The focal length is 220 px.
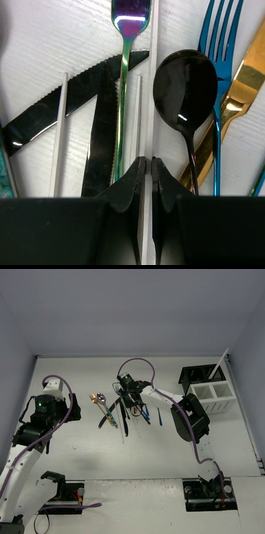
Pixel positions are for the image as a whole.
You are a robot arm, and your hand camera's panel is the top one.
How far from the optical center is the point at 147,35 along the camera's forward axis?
0.134 m

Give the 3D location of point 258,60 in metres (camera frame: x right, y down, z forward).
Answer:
(0.079, -0.045, 0.130)

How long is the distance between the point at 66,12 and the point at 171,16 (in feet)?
0.210

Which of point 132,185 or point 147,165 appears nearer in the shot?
point 132,185

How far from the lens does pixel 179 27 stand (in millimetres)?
131

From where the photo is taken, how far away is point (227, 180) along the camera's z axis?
157 mm

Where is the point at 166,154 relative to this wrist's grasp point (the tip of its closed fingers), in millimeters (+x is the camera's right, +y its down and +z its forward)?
(13, -4, 7)

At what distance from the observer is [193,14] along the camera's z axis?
0.128 m

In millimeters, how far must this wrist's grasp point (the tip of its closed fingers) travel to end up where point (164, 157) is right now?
15

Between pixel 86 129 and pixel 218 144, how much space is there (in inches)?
3.62

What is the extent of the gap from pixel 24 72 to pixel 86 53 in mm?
44

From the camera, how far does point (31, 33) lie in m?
0.140

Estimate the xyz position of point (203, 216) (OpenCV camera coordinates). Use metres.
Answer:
(0.011, 0.013, 0.033)

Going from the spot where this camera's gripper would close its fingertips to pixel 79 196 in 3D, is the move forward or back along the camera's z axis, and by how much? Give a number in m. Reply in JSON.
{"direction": "forward", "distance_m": 0.023}

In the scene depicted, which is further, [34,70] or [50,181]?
[50,181]

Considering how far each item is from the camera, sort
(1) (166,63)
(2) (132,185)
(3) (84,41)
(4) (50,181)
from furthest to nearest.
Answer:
(4) (50,181), (3) (84,41), (1) (166,63), (2) (132,185)

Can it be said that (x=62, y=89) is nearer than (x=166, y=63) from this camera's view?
No

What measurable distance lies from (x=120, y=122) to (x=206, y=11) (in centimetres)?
8.7

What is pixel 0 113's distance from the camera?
155 millimetres

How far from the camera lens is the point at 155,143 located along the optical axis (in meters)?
0.154

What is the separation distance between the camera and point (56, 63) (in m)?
0.144

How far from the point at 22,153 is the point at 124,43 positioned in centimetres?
10.8

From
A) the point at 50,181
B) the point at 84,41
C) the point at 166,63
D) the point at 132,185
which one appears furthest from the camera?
the point at 50,181

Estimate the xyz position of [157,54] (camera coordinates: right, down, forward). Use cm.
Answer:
(1.6, -4.9, 13.6)

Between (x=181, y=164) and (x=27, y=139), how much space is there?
0.111 m

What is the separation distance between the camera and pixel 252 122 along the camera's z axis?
5.65 inches

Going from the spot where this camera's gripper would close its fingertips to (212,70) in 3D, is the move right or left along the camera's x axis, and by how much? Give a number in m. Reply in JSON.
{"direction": "right", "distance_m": 0.034}
